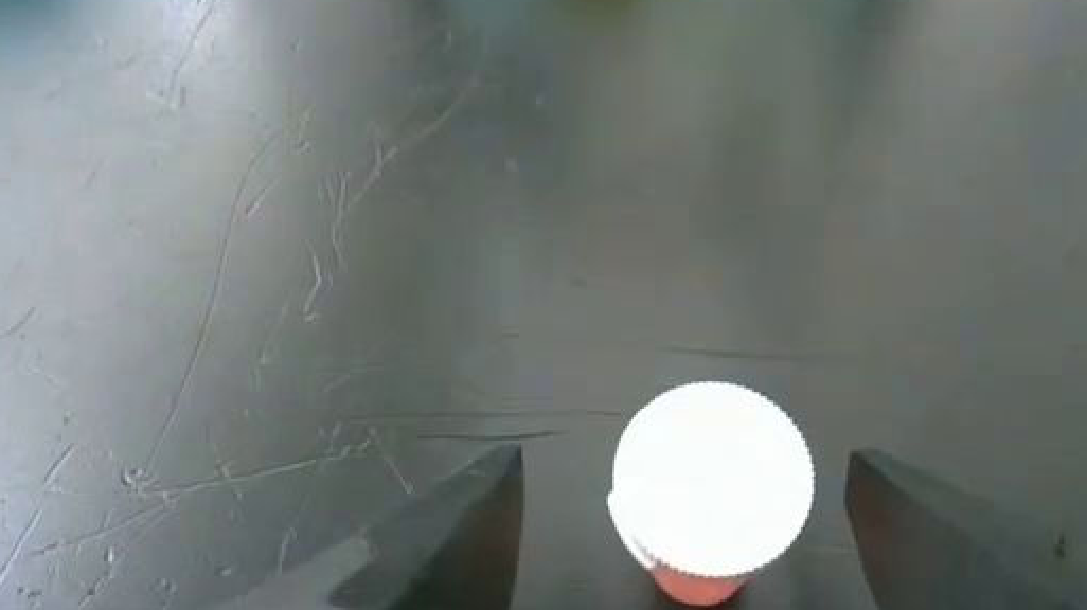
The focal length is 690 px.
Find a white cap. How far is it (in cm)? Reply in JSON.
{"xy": [710, 477], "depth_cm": 9.2}
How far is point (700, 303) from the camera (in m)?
0.175
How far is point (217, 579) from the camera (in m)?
0.151
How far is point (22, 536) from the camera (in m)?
0.157
